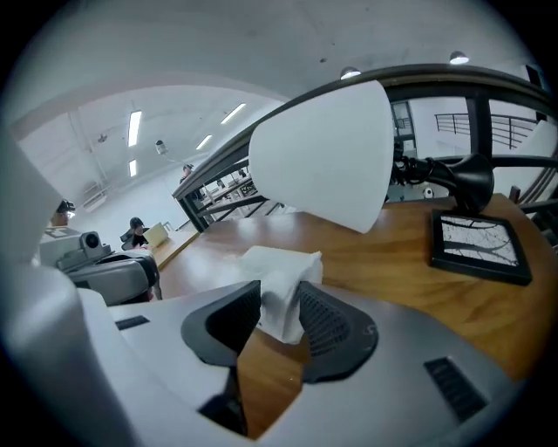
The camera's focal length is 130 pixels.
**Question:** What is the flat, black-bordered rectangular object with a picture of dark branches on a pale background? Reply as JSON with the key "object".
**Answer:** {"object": "framed picture"}

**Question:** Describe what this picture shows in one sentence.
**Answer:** A wide-angle view from a gripper shows its two dark fingertips around a crumpled white item on a wooden table, with a large white panel, a black-framed picture and a person in the room beyond.

**Question:** Please compute the straight-line distance between the surface at (x=264, y=239) and the surface at (x=379, y=159). [cm] Round it.
**Answer:** 26 cm

**Question:** Can you tell how far the surface at (x=362, y=149) is from the camera? [cm] Round it.
**Answer:** 9 cm

**Question:** What depth does the camera see the point at (x=323, y=153) at? [cm] Round it.
**Answer:** 11 cm

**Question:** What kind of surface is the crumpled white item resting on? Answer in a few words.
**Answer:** A brown wooden tabletop

